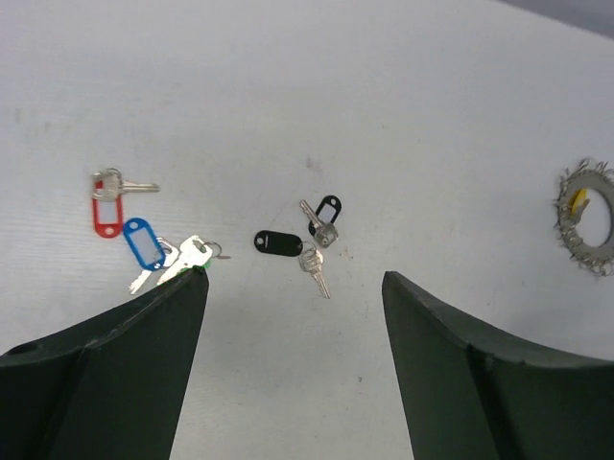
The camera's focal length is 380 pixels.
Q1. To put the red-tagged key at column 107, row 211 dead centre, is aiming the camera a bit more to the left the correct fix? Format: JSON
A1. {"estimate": "yes"}

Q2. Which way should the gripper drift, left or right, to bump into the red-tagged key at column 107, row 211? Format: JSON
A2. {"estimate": "left"}

